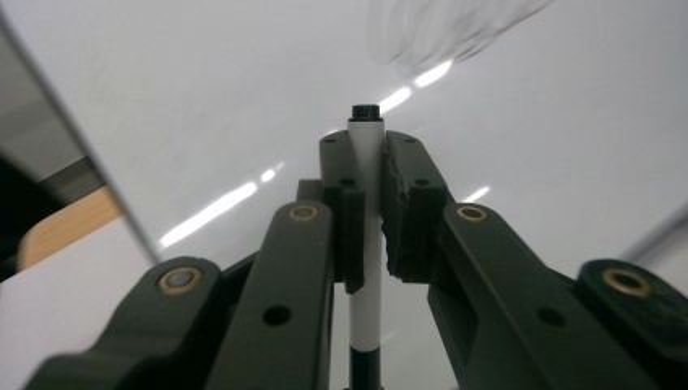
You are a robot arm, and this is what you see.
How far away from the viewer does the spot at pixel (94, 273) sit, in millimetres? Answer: 315mm
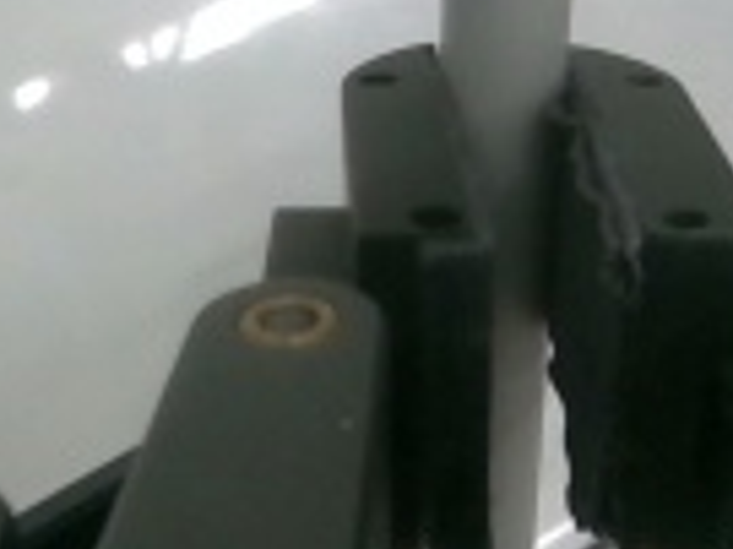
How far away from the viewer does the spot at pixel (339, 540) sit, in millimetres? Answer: 61mm
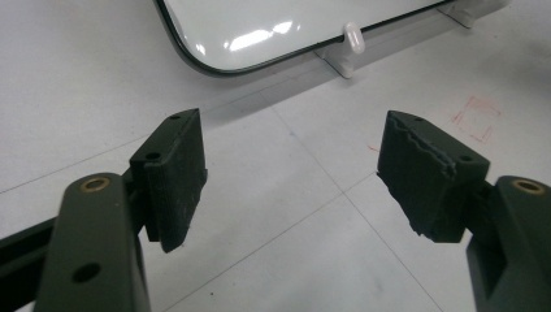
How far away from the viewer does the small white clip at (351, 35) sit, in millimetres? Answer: 190mm
